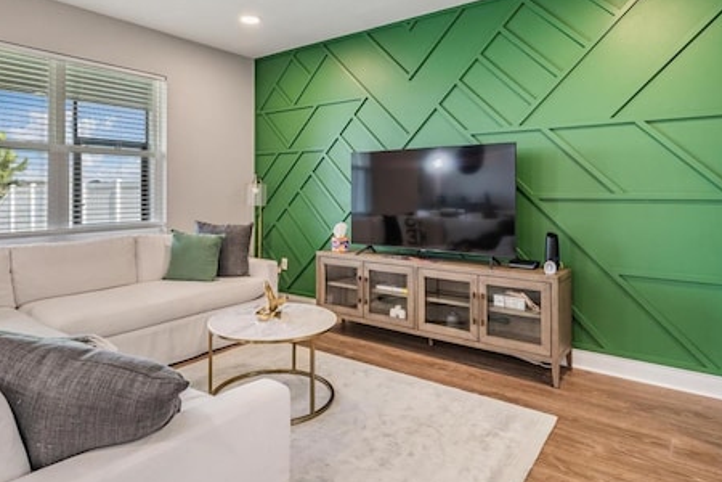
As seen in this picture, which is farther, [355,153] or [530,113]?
[355,153]

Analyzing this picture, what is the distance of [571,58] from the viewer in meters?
3.06

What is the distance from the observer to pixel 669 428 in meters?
2.44

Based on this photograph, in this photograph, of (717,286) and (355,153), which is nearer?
(717,286)

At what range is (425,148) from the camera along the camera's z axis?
3.53 metres

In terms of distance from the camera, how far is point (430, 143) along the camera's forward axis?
3750 mm

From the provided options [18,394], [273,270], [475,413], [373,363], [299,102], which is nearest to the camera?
[18,394]

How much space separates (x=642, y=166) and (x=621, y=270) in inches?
26.3

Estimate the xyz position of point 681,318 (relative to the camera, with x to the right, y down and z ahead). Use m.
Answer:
(1.90, 0.45, 2.88)

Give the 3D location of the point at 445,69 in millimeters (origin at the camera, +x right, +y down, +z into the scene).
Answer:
(670, -1378, 3615)

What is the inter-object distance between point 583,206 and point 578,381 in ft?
3.65

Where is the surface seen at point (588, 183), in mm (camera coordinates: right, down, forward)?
(1493, -388, 3086)

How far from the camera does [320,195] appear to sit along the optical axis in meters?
4.48

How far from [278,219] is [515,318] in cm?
269

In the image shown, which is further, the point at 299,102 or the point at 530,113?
the point at 299,102

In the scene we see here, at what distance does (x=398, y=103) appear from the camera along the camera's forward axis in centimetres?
389

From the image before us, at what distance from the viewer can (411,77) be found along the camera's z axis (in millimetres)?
3795

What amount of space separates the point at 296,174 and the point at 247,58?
1.40 metres

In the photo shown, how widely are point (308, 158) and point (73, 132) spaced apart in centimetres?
205

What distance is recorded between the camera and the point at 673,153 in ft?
9.20

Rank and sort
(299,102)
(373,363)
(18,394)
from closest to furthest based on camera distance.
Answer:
(18,394) < (373,363) < (299,102)

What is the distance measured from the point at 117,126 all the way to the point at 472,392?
11.5 ft

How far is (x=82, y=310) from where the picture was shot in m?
2.66
